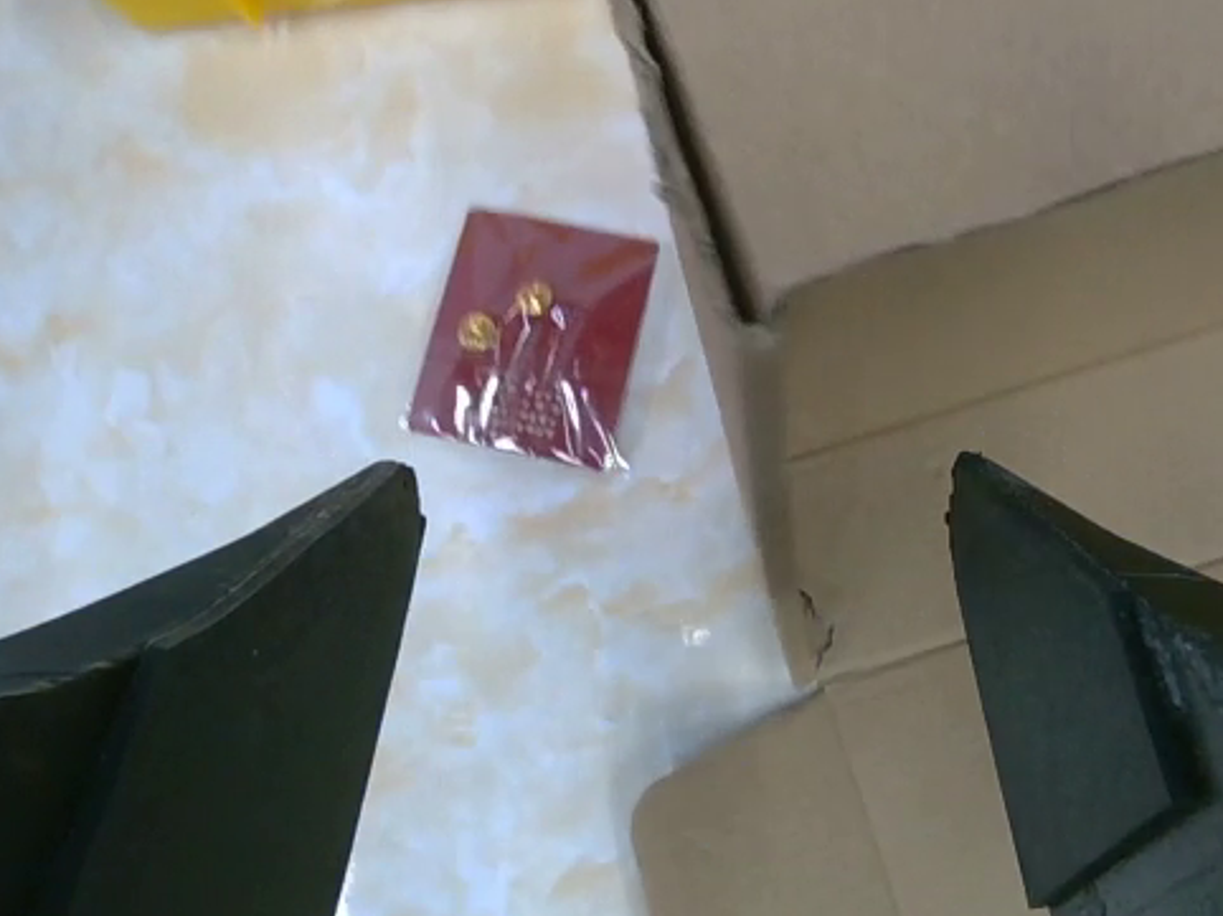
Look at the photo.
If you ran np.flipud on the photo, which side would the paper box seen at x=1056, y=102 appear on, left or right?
right

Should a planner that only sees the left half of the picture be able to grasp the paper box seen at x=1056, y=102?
no

